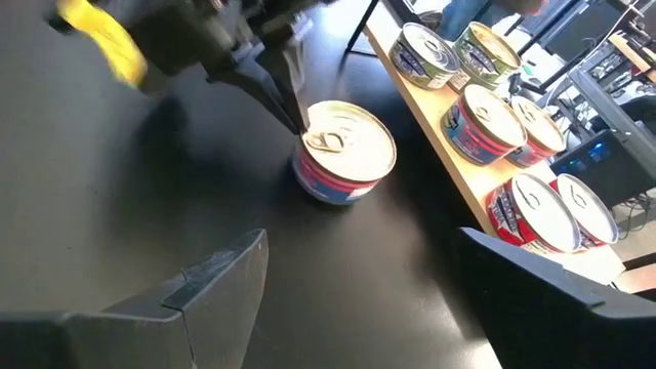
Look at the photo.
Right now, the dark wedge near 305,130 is 0.170 m from the gripper tips.
